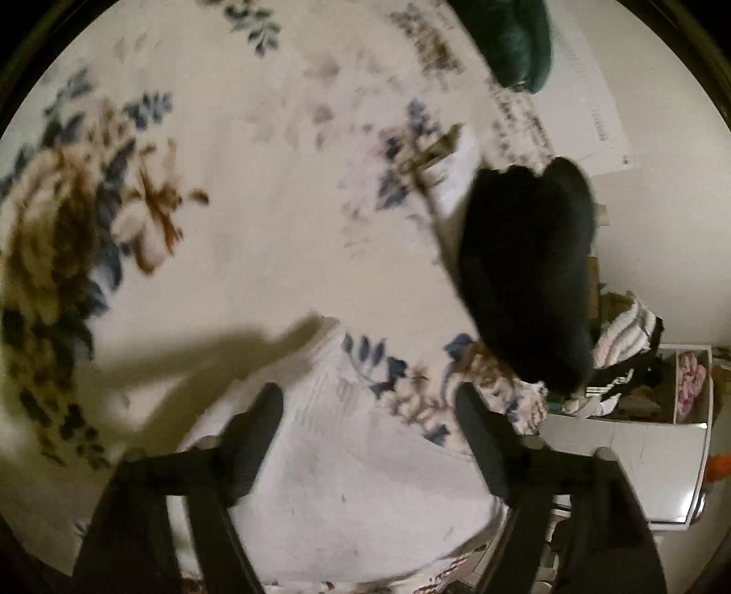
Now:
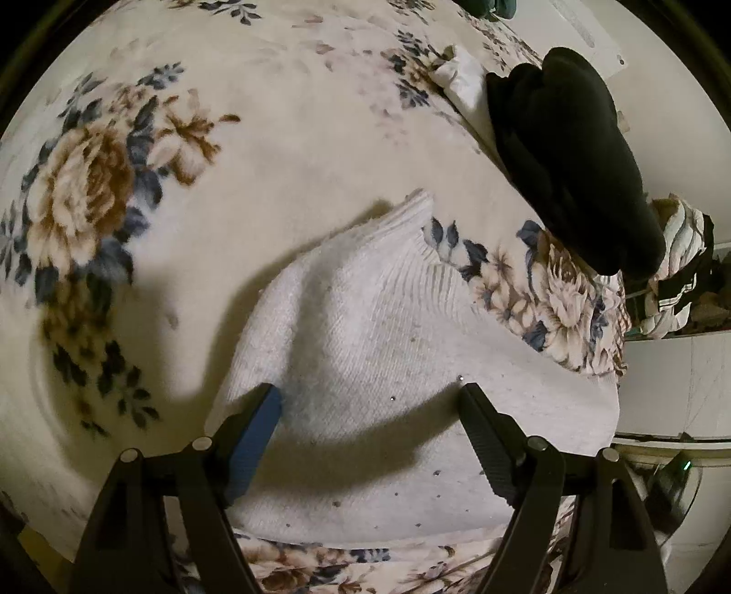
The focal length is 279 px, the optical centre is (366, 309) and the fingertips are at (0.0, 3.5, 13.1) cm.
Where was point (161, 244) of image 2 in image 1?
[118, 330]
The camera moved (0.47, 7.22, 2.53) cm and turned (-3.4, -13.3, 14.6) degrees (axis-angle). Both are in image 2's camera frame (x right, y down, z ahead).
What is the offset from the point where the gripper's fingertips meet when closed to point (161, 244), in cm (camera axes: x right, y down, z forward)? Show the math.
Match in image 1: (118, 330)
Lens distortion: too large to triangulate
Depth ≈ 11.9 cm
Right of the camera ≈ -11.2 cm
Down from the camera ≈ -3.6 cm
From the fingertips = (right, down, depth) − fingertips = (-11.2, -3.6, 11.9) − (0.0, 3.5, 13.1) = (-11.2, -7.1, -1.2) cm
Would the fingertips close on that exact spot? no
